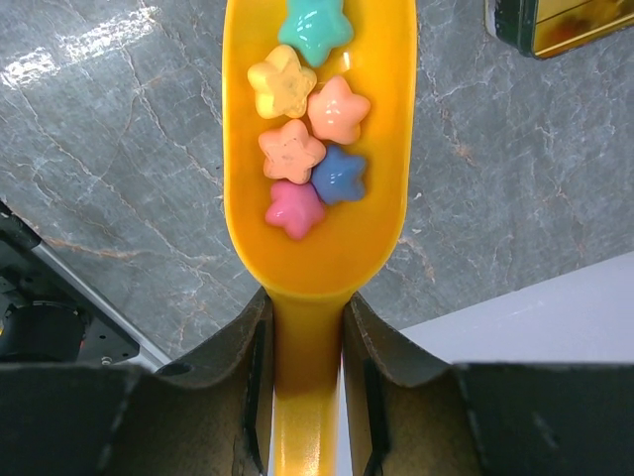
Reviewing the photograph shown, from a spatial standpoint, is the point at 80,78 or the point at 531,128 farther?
the point at 531,128

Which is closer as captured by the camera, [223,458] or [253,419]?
[223,458]

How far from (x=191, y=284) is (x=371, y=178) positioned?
1.017 feet

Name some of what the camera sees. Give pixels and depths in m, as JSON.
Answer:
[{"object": "yellow scoop", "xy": [317, 249], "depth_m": 0.125}]

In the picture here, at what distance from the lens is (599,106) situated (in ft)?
1.149

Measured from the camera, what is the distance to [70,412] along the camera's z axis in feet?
0.102

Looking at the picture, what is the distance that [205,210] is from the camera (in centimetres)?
33.6

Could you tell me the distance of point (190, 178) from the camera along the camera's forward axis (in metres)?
0.312

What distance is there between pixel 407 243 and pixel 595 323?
314mm

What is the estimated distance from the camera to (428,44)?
280 millimetres

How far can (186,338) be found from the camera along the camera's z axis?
45.0 centimetres

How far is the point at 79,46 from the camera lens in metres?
0.235

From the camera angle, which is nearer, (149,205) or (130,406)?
(130,406)

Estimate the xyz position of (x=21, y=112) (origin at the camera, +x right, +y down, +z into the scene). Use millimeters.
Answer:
(-194, -84, 253)

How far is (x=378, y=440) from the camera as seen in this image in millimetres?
67

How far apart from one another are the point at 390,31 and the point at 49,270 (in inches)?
14.00

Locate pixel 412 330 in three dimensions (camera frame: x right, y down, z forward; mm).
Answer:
(137, 129, 544)

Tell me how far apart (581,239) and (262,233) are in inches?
19.91
